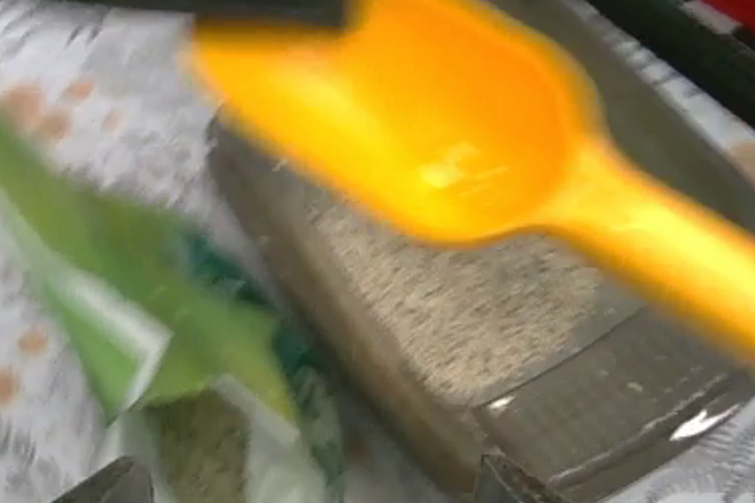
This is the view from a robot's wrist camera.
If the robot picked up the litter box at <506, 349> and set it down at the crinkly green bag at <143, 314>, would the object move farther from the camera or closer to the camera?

Closer

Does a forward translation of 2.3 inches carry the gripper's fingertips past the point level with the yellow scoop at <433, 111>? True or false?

False

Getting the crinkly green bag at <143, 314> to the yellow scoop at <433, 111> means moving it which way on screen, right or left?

Right

